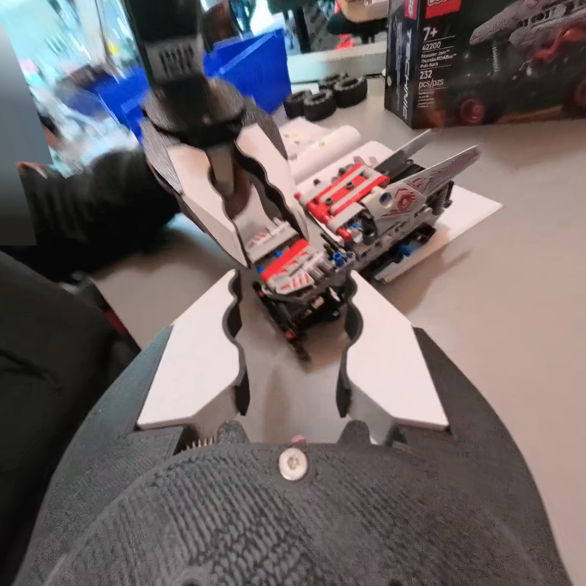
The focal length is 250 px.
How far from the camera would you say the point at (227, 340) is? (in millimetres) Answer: The point at (227, 340) sits 84 millimetres from the camera.
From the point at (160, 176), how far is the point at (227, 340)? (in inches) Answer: Taking depth into account, the point at (160, 176) and the point at (227, 340) are 5.8 inches apart.
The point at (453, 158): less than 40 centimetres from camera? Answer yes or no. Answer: Yes.
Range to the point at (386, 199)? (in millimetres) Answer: The point at (386, 199) has a depth from the camera of 146 millimetres.
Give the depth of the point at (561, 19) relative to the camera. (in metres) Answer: In camera coordinates, the point at (561, 19) has a depth of 0.206 metres.
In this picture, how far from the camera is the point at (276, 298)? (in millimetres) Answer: Along the camera's viewing axis, the point at (276, 298) is 158 millimetres out.
